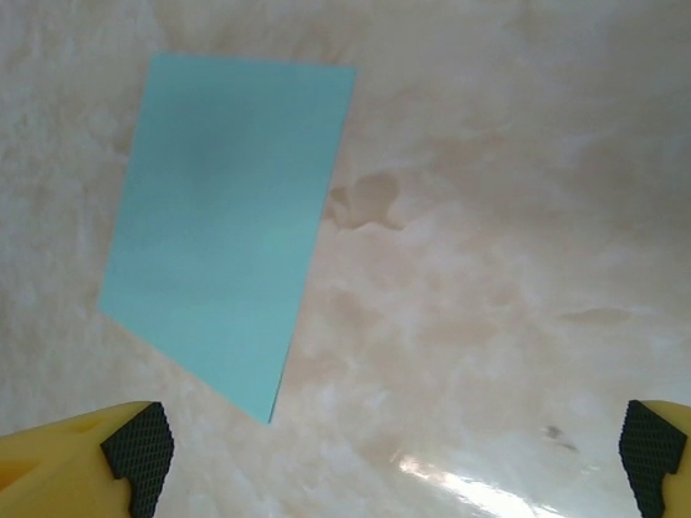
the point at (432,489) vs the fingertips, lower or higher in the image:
Lower.
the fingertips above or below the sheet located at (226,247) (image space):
Below.
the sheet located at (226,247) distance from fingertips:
217mm.
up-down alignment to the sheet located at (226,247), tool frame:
Down 55mm.
